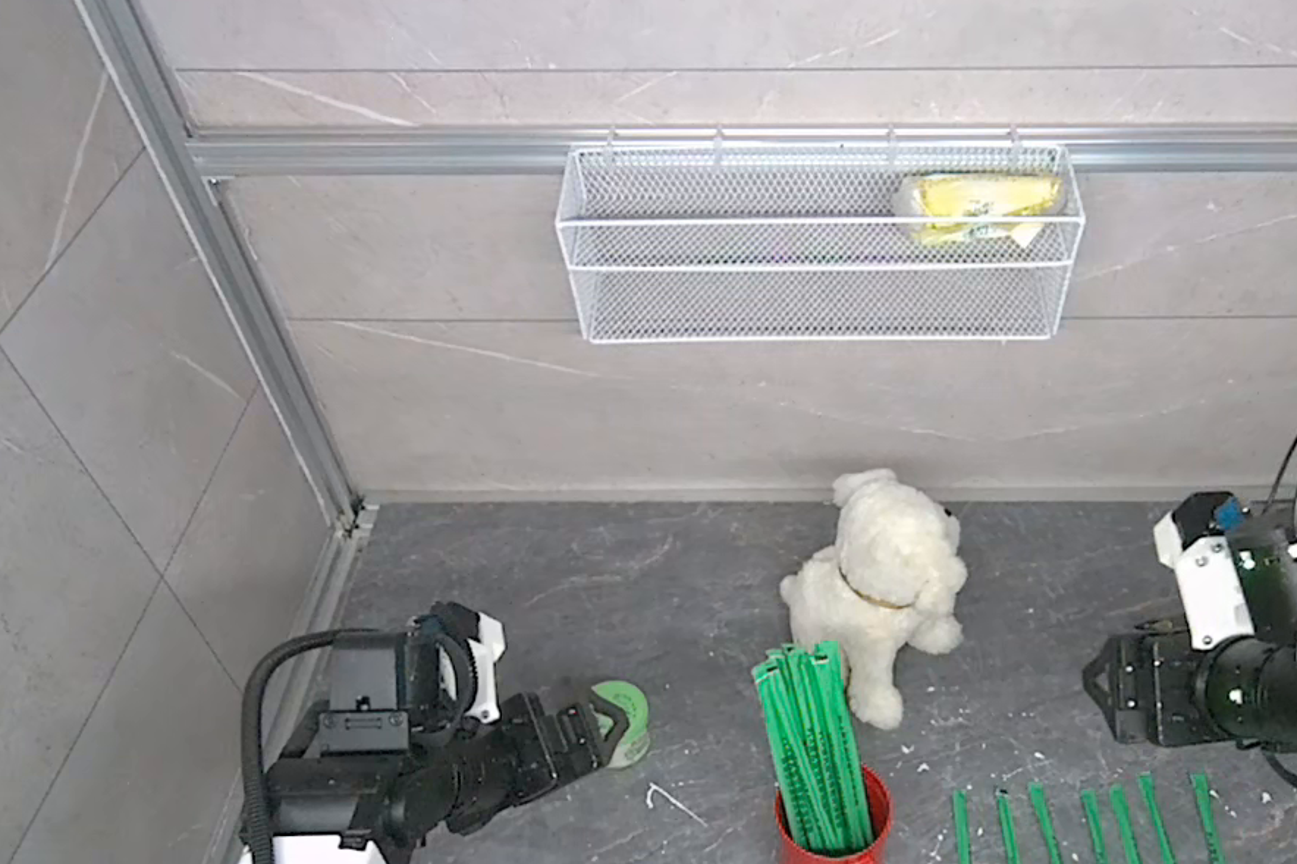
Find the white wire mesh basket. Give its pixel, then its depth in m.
(964, 241), 0.909 m
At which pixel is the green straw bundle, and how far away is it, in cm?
(806, 687), 84.3 cm
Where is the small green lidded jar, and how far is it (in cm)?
(625, 696), 100.4 cm
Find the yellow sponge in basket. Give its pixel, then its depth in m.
(948, 209), 0.870 m
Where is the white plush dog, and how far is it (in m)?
(889, 586), 0.942 m
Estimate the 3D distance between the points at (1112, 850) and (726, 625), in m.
0.439
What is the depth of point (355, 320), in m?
1.090
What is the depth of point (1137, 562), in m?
1.176
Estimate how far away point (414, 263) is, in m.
1.038
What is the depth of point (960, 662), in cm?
108.6
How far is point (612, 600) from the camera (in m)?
1.143
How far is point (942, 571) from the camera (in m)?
0.928
